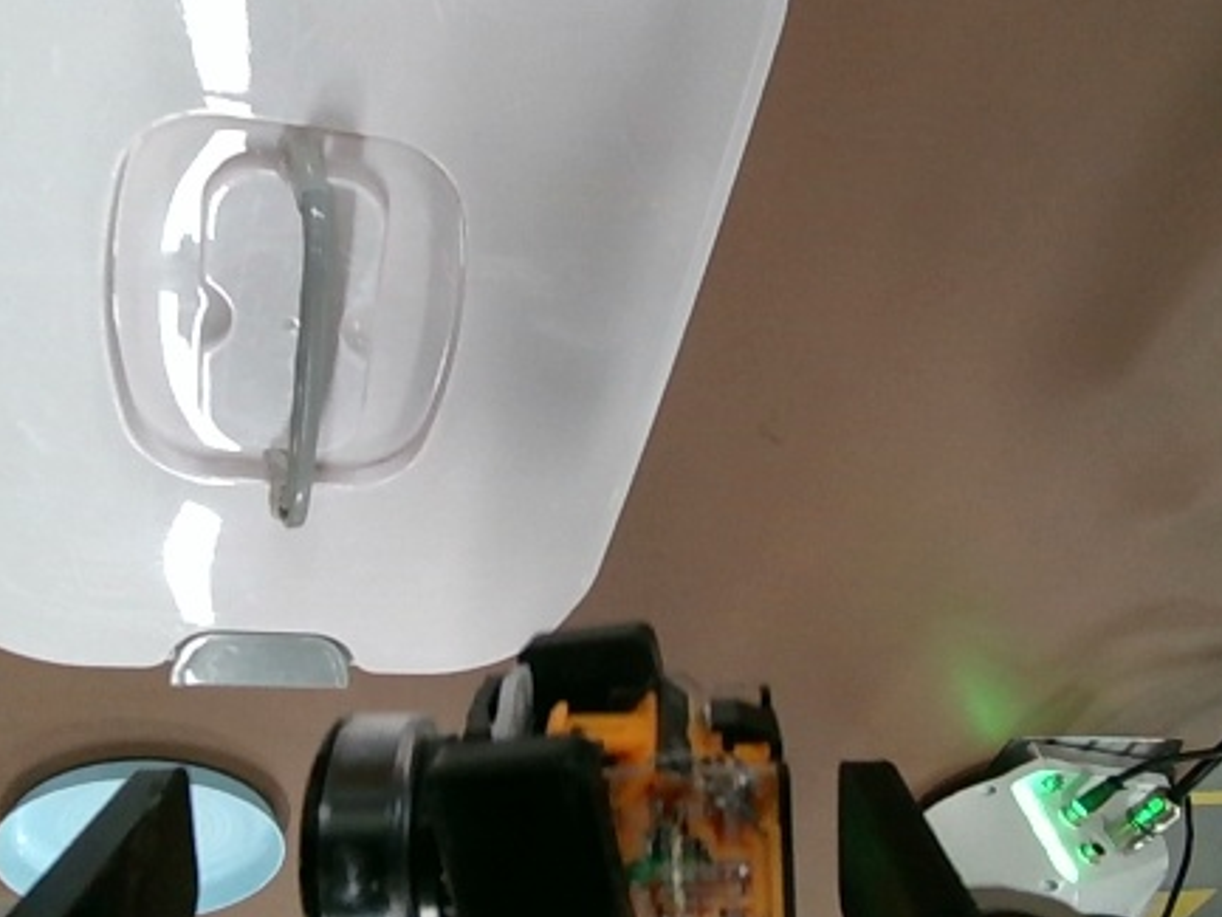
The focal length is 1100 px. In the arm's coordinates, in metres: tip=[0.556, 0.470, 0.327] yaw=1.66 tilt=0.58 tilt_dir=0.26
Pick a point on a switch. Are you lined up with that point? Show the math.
Switch: at (639, 836)
Going straight down, the gripper lands at: (466, 202)
Error right in the image ≈ 0.022 m
Error up in the image ≈ -0.041 m
Image right, in the arm's axes = (cos(yaw), sin(yaw)) = (cos(1.66), sin(1.66)) = (-0.089, 0.996)
Image up, in the arm's axes = (-sin(yaw), cos(yaw)) = (-0.996, -0.089)
Move = error right × image right + error up × image up = 0.022 × (-0.089, 0.996) + (-0.041) × (-0.996, -0.089) = (0.039, 0.026) m
Goal = tip + move = (0.556, 0.470) + (0.039, 0.026) = (0.595, 0.496) m
Distance to move = √(0.039² + 0.026²) = 0.047 m
Lined up (within 0.02 m)? 0.047 ≥ 0.02, so no
